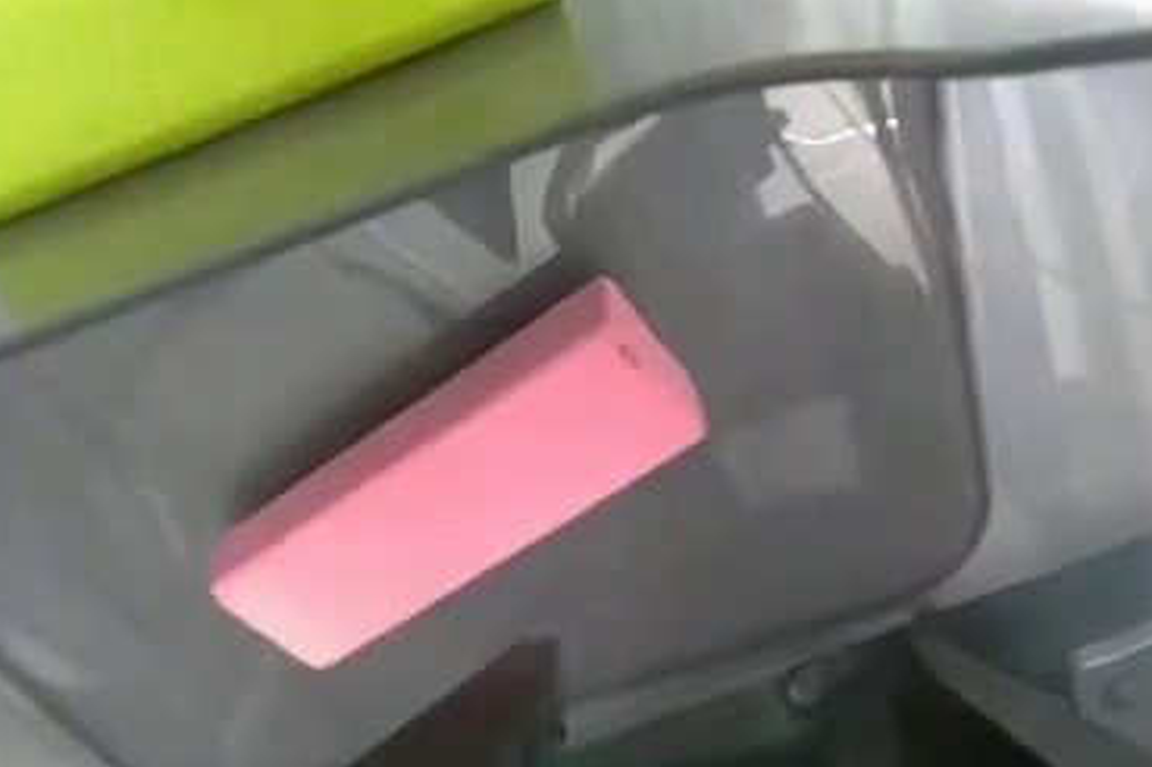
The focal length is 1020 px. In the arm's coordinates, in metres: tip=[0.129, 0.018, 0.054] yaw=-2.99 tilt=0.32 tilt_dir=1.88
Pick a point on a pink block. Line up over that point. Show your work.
Pink block: at (549, 427)
Going straight down, the gripper lands at: (692, 416)
Offset right in the image ≈ -0.021 m
Offset up in the image ≈ 0.002 m
Image right, in the arm's axes = (cos(yaw), sin(yaw)) = (cos(-2.99), sin(-2.99)) = (-0.989, -0.151)
Image up, in the arm's axes = (-sin(yaw), cos(yaw)) = (0.151, -0.989)
Move = offset right × image right + offset up × image up = -0.021 × (-0.989, -0.151) + 0.002 × (0.151, -0.989) = (0.021, 0.001) m
Goal = tip + move = (0.129, 0.018) + (0.021, 0.001) = (0.150, 0.019) m
Length of the move = √(0.021² + 0.001²) = 0.021 m
Lined up to begin with (within 0.02 m)? 0.021 ≥ 0.02, so no
